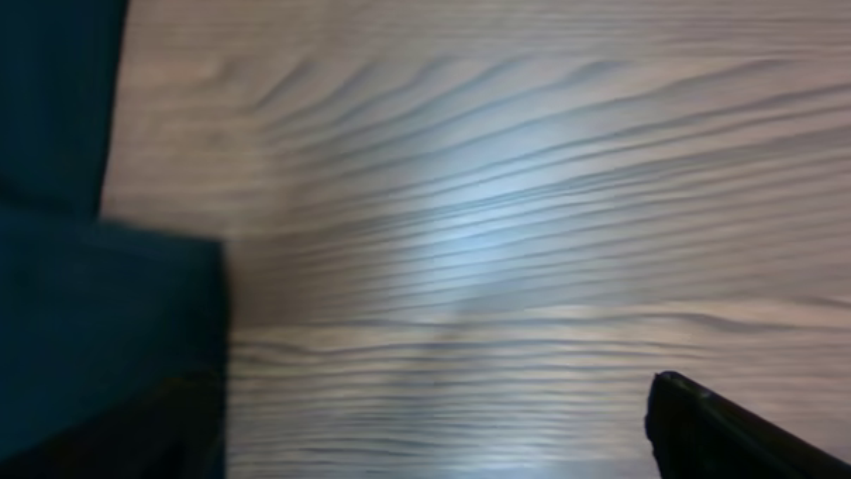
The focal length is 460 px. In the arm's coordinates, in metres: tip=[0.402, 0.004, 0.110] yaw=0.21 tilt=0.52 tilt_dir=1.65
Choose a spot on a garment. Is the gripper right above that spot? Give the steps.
Garment: pixel (106, 295)
Spot straight below the gripper: (413, 315)
Offset right in the image: about -0.133 m
Offset up in the image: about 0.009 m
Image right, in the arm's axes = (cos(yaw), sin(yaw)) = (cos(0.21), sin(0.21)) = (0.978, 0.208)
Image up, in the arm's axes = (-sin(yaw), cos(yaw)) = (-0.208, 0.978)
Move = offset right * image right + offset up * image up = -0.133 * (0.978, 0.208) + 0.009 * (-0.208, 0.978) = (-0.132, -0.019) m
Target = tip + move = (0.402, 0.004) + (-0.132, -0.019) = (0.270, -0.015) m
Distance to move = sqrt((-0.132)^2 + (-0.019)^2) = 0.133 m
Lined up (within 0.02 m)? 0.133 >= 0.02, so no
